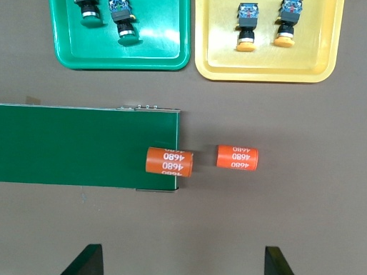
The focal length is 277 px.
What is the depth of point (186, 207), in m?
0.623
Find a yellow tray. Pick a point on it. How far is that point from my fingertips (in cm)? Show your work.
Where the fingertips would meet: at (186, 253), depth ≈ 16.4 cm
Yellow tray: at (259, 73), depth ≈ 53.0 cm
Ahead = object depth − fingertip depth = 53.0 − 16.4 = 36.6 cm
Right of the fingertips ≈ 11.8 cm
Down from the fingertips ≈ -21.1 cm
Straight-line distance = √(ahead² + right² + down²) = √(36.6² + 11.8² + (-21.1)²) = 43.9 cm
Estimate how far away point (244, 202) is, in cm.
62.0
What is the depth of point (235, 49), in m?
0.535
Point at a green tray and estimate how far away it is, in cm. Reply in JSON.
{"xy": [124, 60], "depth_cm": 53.1}
